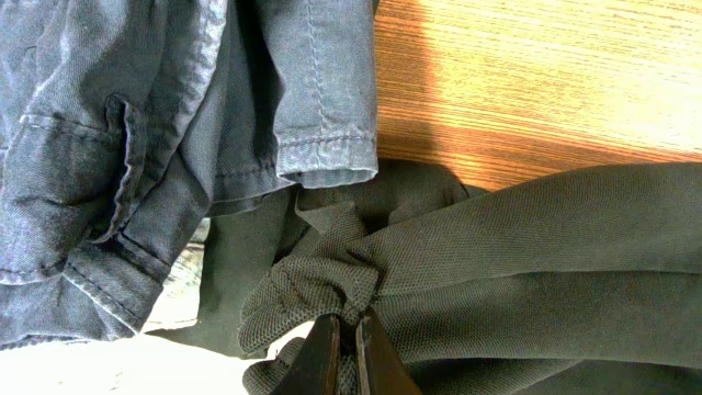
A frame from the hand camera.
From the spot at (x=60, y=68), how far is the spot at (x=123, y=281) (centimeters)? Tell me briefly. A string stretched from the spot at (x=60, y=68) to the spot at (x=123, y=281) would measure 5.9 cm.
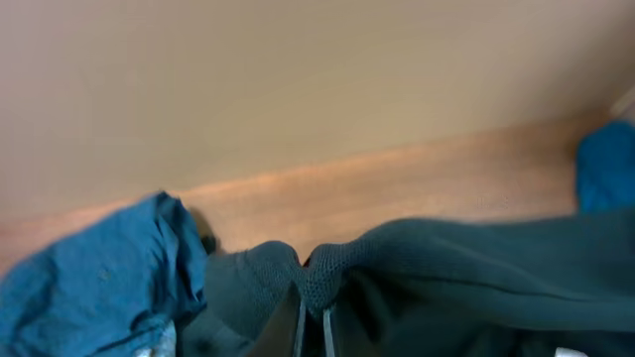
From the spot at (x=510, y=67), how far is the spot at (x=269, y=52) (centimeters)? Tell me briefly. A string stretched from the spot at (x=510, y=67) to the spot at (x=269, y=52) would measure 48.4 cm.
